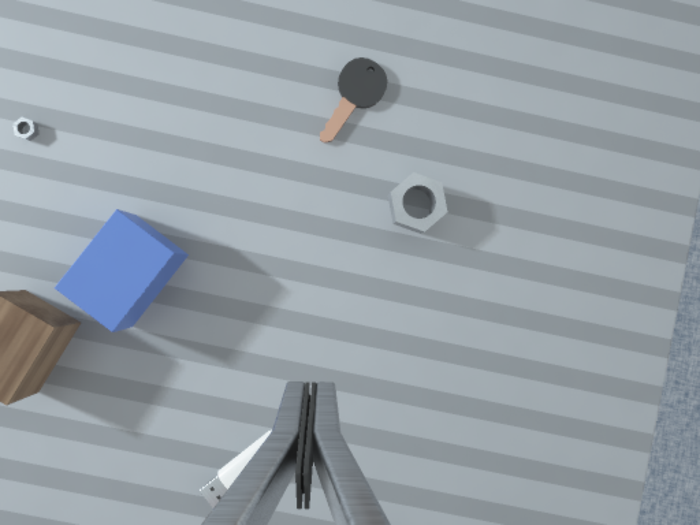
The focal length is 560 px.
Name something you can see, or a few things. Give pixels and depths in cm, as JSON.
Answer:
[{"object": "key", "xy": [356, 93], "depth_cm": 28.2}, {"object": "nut", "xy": [429, 192], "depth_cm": 27.7}, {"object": "block", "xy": [29, 342], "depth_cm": 25.0}]

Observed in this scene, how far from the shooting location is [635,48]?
0.29 metres

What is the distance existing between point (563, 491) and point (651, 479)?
1107mm

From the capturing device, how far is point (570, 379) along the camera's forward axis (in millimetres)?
287

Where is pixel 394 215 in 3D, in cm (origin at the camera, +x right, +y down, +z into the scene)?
(2.2, -2.3, 27.4)

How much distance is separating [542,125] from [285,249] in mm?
147

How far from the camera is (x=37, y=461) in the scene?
27.6 cm

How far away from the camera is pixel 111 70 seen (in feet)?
0.92

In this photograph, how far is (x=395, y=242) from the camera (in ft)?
0.93

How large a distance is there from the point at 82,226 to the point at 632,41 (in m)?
0.30

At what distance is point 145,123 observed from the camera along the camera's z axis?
0.28 m

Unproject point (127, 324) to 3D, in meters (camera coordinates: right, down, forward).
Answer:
(-0.106, 0.030, 0.267)

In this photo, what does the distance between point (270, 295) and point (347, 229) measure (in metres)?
0.05

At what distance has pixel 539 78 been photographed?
0.29 metres

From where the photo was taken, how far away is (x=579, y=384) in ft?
0.94
